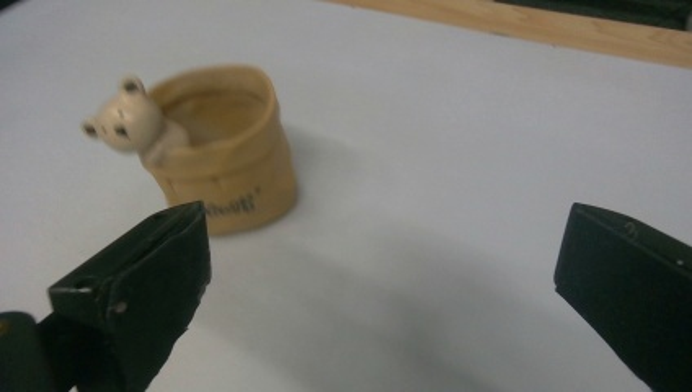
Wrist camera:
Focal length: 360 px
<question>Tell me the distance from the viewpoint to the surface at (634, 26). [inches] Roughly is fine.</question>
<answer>The depth is 14 in.</answer>
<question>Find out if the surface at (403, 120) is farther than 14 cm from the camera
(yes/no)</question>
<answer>yes</answer>
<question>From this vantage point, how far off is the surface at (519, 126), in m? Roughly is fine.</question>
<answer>It's 0.26 m away.</answer>
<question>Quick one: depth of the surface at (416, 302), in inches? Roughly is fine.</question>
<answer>Roughly 8 in.</answer>
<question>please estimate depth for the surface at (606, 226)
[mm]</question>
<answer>Approximately 73 mm.</answer>
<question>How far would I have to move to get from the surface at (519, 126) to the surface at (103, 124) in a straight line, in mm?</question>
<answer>That's roughly 258 mm.</answer>
